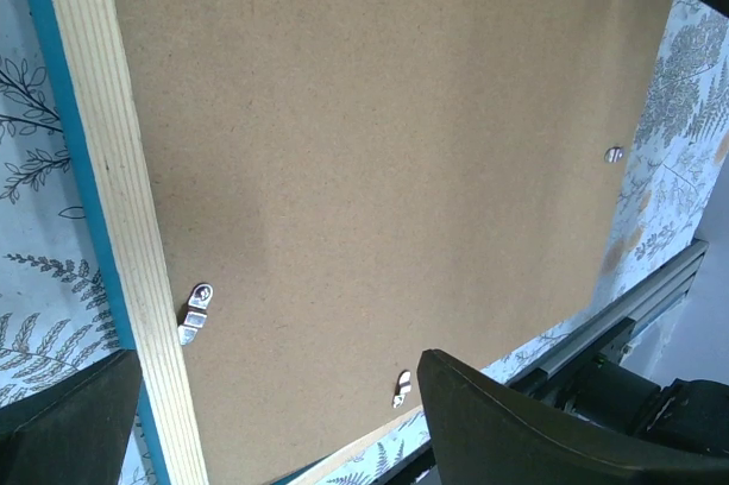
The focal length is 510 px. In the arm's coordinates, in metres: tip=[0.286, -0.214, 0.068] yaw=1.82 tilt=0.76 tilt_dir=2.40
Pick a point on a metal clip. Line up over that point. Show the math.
Metal clip: at (193, 321)
Spot straight below the gripper: (201, 294)
Error right in the image ≈ -0.004 m
Error up in the image ≈ -0.009 m
Image right, in the arm's axes = (cos(yaw), sin(yaw)) = (cos(1.82), sin(1.82)) = (-0.247, 0.969)
Image up, in the arm's axes = (-sin(yaw), cos(yaw)) = (-0.969, -0.247)
Move = error right × image right + error up × image up = -0.004 × (-0.247, 0.969) + (-0.009) × (-0.969, -0.247) = (0.010, -0.002) m
Goal = tip + move = (0.286, -0.214) + (0.010, -0.002) = (0.296, -0.216) m
Distance to move = √(0.010² + (-0.002)²) = 0.010 m
Lined up before the move (within 0.02 m)? 0.010 < 0.02, so yes
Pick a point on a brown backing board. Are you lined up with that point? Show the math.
Brown backing board: at (379, 136)
Spot straight below the gripper: (201, 294)
Error right in the image ≈ 0.085 m
Error up in the image ≈ 0.045 m
Image right, in the arm's axes = (cos(yaw), sin(yaw)) = (cos(1.82), sin(1.82)) = (-0.247, 0.969)
Image up, in the arm's axes = (-sin(yaw), cos(yaw)) = (-0.969, -0.247)
Move = error right × image right + error up × image up = 0.085 × (-0.247, 0.969) + 0.045 × (-0.969, -0.247) = (-0.065, 0.071) m
Goal = tip + move = (0.286, -0.214) + (-0.065, 0.071) = (0.221, -0.143) m
Distance to move = √((-0.065)² + 0.071²) = 0.096 m
Lined up (within 0.02 m)? 0.096 ≥ 0.02, so no
